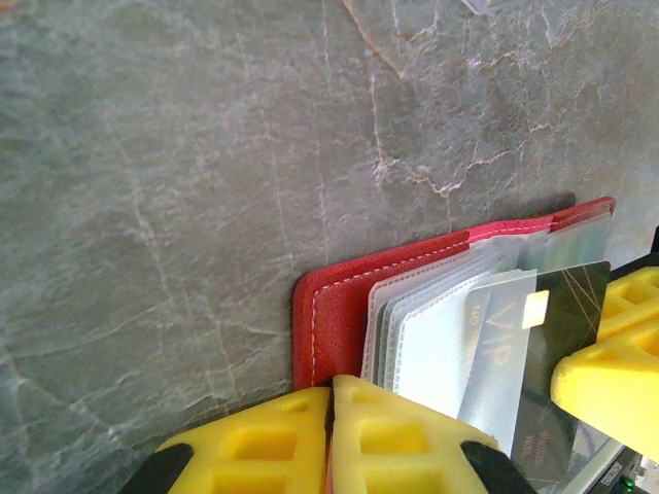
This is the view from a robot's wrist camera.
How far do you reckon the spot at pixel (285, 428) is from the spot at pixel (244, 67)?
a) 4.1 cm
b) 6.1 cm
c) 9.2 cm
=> b
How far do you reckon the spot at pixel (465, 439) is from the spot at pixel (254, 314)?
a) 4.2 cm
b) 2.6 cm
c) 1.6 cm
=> a
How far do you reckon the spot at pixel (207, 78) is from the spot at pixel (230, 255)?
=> 2.9 cm
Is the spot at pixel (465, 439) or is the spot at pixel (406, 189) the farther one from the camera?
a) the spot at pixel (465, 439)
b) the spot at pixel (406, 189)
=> b
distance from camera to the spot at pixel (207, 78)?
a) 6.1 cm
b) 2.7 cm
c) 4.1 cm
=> a
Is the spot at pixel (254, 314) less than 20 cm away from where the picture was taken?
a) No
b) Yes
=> b
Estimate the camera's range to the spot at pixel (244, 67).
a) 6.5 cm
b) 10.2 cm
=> a
